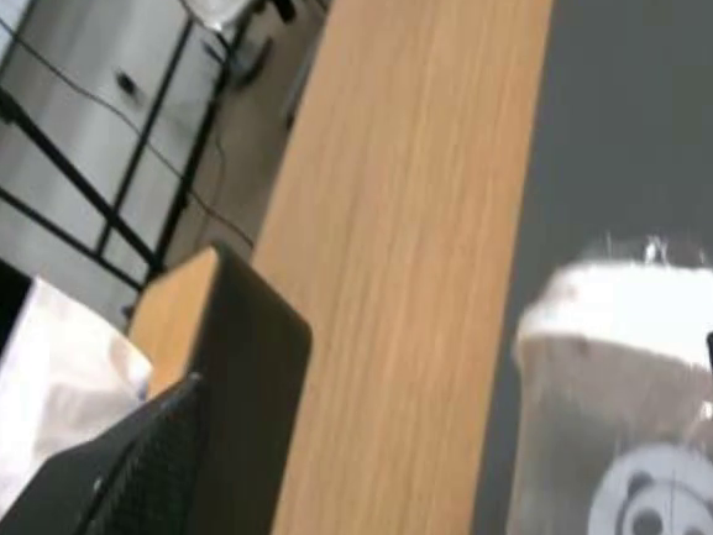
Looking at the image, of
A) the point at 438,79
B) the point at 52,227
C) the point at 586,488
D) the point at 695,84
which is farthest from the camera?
the point at 52,227

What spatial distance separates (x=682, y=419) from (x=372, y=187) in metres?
0.307

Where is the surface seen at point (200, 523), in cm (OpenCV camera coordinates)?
(-8.1, 10.1, 31.7)

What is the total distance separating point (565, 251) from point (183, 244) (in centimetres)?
235.2

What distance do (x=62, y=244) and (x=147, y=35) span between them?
2.429 ft

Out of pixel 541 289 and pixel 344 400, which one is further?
pixel 344 400

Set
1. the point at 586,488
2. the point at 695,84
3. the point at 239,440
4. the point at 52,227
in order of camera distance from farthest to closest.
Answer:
the point at 52,227 > the point at 239,440 > the point at 695,84 > the point at 586,488

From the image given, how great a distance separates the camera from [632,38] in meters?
0.313

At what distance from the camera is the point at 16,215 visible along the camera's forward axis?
2252 millimetres

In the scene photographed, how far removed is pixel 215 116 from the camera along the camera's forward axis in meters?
2.802

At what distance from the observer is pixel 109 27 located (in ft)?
8.168

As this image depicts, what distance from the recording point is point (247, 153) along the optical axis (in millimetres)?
2420

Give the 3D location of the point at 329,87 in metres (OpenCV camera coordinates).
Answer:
(-0.023, -0.118, 0.543)

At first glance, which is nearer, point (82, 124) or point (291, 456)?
point (291, 456)

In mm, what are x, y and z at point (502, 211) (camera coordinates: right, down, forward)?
(83, -23, 336)

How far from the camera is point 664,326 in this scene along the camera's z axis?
0.495 ft

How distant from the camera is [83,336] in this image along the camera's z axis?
32.7 centimetres

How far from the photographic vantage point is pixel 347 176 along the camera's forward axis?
46.6 centimetres

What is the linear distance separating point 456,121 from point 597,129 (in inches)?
4.17

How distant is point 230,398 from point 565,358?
22.0 cm

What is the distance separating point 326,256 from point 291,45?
2.196 meters

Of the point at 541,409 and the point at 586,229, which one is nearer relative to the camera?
the point at 541,409

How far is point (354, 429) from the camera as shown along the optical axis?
14.13 inches
